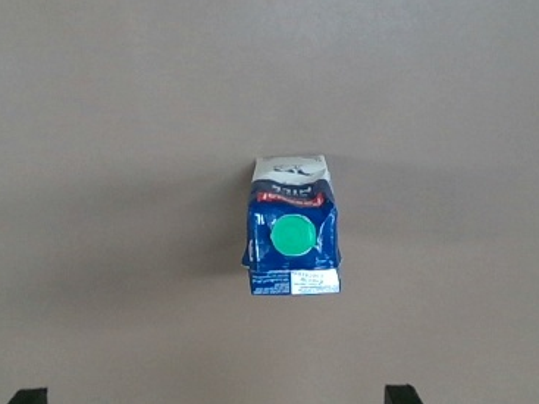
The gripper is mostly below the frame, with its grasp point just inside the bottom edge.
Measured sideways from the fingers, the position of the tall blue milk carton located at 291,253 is 0.042 metres right.
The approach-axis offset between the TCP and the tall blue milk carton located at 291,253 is 0.274 metres.
